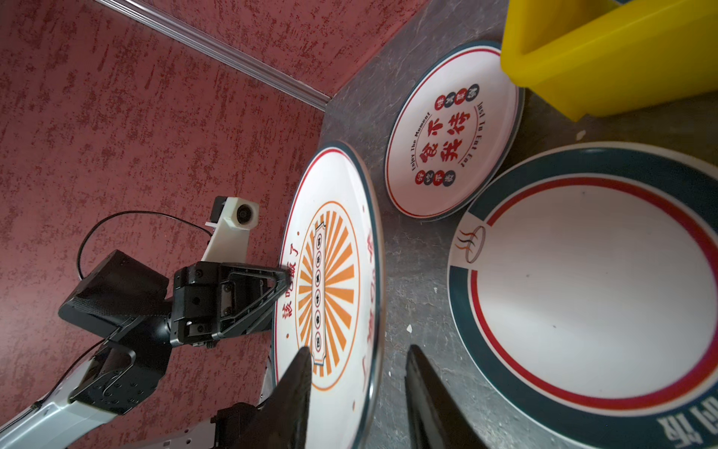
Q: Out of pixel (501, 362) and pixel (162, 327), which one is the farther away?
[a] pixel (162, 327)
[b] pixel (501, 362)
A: a
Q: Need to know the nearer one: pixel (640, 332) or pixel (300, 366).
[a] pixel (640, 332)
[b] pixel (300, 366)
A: b
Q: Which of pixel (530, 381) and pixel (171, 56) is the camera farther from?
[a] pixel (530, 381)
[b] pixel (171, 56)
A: b
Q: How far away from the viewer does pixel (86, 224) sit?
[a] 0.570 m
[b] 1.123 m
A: a
